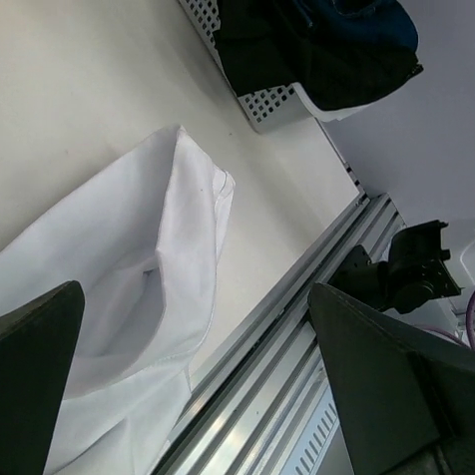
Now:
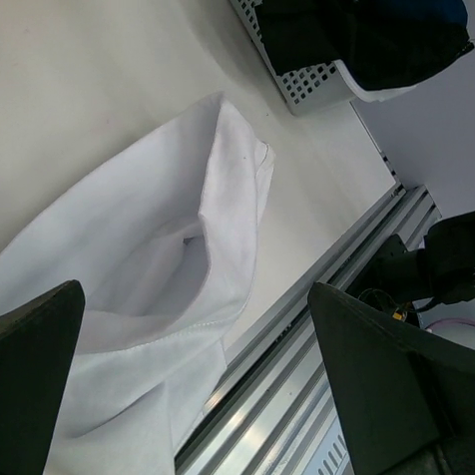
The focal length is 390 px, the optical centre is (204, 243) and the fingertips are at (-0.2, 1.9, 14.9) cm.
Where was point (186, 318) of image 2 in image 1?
[144, 358]
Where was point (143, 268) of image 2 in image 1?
[104, 302]
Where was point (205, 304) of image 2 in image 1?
[161, 344]
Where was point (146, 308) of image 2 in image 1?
[106, 347]
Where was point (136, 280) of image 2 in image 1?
[98, 315]
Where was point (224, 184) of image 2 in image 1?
[181, 217]
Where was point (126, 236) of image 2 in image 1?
[87, 268]
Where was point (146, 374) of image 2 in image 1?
[107, 413]
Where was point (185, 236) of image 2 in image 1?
[145, 268]
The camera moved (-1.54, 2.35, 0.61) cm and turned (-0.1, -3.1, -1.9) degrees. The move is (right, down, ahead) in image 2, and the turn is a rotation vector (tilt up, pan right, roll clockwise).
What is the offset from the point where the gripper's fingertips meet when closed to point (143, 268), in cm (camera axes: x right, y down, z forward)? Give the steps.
Same point in image 1: (104, 302)
Lens distortion: small
Corrected for the turn = (104, 302) rotated by (0.1, 3.1, 1.9) degrees = (124, 298)
Shift in y = 298 - 268 = 30 px
Pixels from centre = 298 - 243 = 55 px
Depth = (focal length * move down - pixels from centre * move ahead) / shift = (390 * 2.35 - 55 * 0.61) / 30 = (916.5 - 33.55) / 30 = 882.95 / 30 = 29.4 cm
Right of the camera = (x - centre x) * depth / focal length = (143 - 204) * 29.4 / 390 = -4.6 cm
Down from the camera = (y - centre y) * depth / focal length = (268 - 243) * 29.4 / 390 = 1.9 cm
Offset = (right, down, depth) - fingertips = (-4.6, 1.9, 29.4) - (-0.2, 1.9, 14.9) = (-4.4, 0.0, 14.5) cm
If I closed now, would that point be between the fingertips? no
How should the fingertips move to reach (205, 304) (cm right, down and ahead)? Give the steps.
Same point in image 1: (161, 344)
Lens distortion: small
Corrected for the turn = (161, 344) rotated by (0.1, 3.1, 1.9) degrees = (179, 342)
Shift in y = 342 - 304 = 38 px
Pixels from centre = 342 - 243 = 99 px
Depth = (focal length * move down - pixels from centre * move ahead) / shift = (390 * 2.35 - 99 * 0.61) / 38 = (916.5 - 60.39) / 38 = 856.11 / 38 = 22.5 cm
Right of the camera = (x - centre x) * depth / focal length = (205 - 204) * 22.5 / 390 = 0.1 cm
Down from the camera = (y - centre y) * depth / focal length = (304 - 243) * 22.5 / 390 = 3.5 cm
Offset = (right, down, depth) - fingertips = (0.1, 3.5, 22.5) - (-0.2, 1.9, 14.9) = (0.3, 1.6, 7.6) cm
If I closed now, would that point be between the fingertips? no
